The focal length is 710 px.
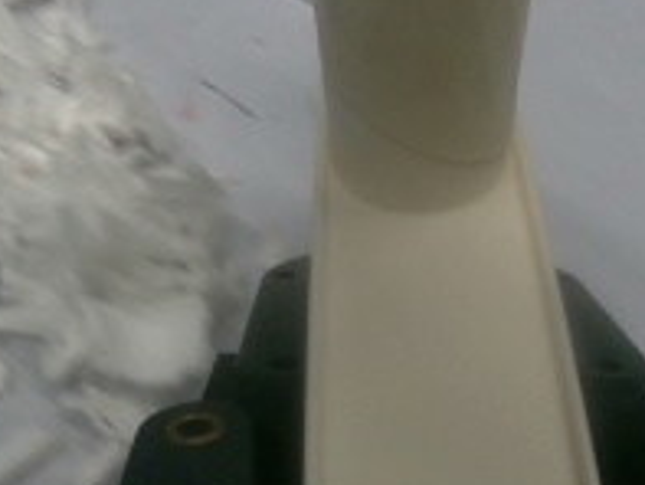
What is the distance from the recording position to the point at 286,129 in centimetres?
20.5

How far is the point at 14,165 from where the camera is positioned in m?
0.190

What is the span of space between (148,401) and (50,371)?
2.3 cm

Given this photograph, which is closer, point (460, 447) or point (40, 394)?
point (460, 447)

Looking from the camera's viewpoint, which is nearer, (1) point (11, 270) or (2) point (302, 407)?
(2) point (302, 407)

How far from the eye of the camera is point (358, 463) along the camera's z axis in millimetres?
71

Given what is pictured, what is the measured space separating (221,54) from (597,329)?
0.166 metres

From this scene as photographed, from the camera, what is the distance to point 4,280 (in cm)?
17.0

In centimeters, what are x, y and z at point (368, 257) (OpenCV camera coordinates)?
(0.6, 0.2, 9.1)

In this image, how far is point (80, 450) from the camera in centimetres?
14.5

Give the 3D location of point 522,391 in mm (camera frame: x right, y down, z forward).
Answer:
(22, 16, 75)

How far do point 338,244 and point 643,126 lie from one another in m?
0.158

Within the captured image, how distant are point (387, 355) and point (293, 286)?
2.4cm

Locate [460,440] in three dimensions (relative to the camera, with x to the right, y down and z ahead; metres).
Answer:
(0.014, 0.020, 0.072)

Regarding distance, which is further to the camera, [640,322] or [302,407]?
[640,322]

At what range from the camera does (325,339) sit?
0.271ft

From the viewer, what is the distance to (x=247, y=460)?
6.7 cm

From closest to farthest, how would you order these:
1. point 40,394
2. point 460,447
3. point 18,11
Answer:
1. point 460,447
2. point 40,394
3. point 18,11

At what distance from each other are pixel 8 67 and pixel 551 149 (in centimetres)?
15.9

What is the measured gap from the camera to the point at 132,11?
234 mm

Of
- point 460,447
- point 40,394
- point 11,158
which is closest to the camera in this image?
point 460,447

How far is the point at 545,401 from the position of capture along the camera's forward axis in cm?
7.4

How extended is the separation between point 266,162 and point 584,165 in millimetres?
90
